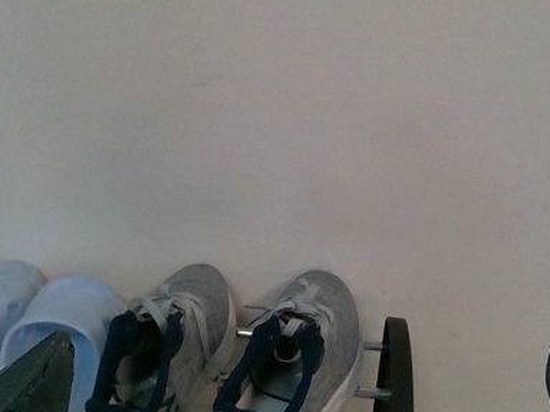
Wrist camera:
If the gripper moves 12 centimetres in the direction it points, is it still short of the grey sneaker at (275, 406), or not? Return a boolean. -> True
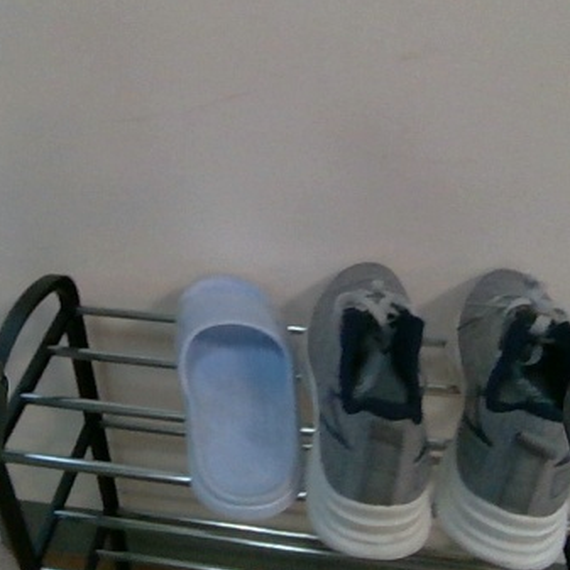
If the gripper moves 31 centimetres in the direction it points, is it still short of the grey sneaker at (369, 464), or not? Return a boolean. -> False
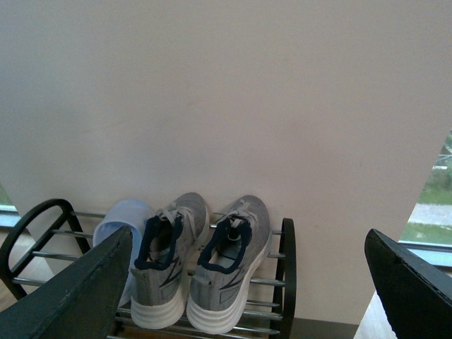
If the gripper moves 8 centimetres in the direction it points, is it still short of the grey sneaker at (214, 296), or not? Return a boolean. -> True
